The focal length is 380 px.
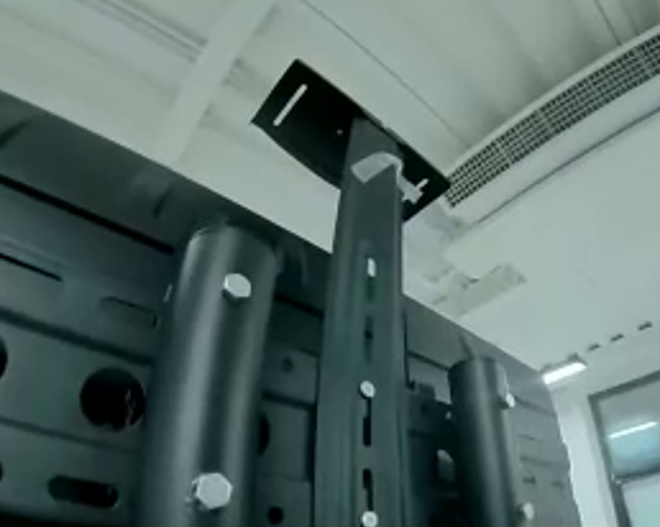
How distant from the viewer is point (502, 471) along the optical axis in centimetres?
23.4

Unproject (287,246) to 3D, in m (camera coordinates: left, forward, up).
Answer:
(0.047, 0.465, 0.019)

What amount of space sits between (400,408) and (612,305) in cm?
303.0

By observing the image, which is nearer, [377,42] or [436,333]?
[436,333]

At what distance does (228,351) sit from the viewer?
0.175m

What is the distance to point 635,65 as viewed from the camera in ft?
3.402

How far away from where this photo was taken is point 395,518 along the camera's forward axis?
0.680 ft

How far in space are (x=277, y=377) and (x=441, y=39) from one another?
1.521 metres

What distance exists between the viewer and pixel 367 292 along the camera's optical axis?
1.057 ft

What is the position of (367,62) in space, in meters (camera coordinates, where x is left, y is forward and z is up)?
(-0.101, 1.510, 0.762)

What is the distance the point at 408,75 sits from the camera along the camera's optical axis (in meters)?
1.525

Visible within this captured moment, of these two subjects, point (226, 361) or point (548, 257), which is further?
point (548, 257)

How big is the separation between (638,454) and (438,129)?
10.626 ft

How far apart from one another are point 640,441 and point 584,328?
1267 millimetres

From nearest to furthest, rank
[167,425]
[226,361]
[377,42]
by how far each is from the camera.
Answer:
[167,425] < [226,361] < [377,42]

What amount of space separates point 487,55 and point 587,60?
39.4 cm

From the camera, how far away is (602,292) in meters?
2.373

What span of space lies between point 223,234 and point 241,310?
0.153 feet

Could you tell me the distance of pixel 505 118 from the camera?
158.5 cm

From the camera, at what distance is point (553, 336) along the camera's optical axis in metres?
2.890

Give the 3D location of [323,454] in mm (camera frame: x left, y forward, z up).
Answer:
(9, 217, -111)

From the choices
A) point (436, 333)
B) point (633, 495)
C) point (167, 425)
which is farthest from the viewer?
point (633, 495)

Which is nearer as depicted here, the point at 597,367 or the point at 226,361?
the point at 226,361
